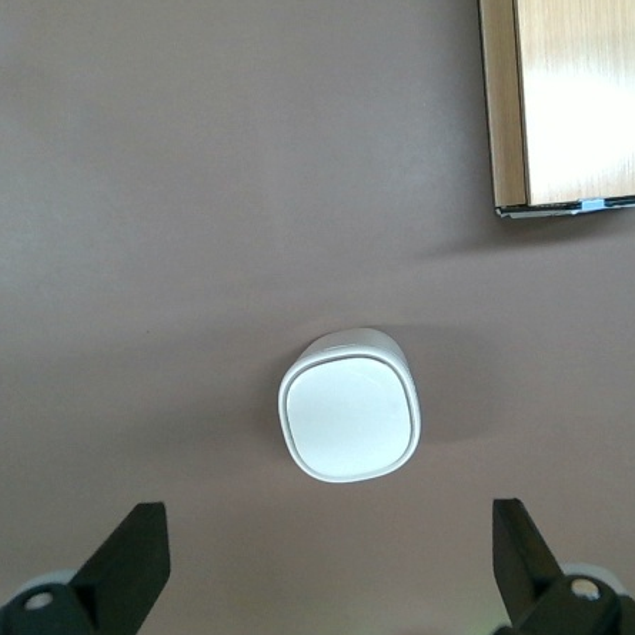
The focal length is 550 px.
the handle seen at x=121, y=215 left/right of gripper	no handle visible
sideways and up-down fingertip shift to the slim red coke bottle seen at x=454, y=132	not found
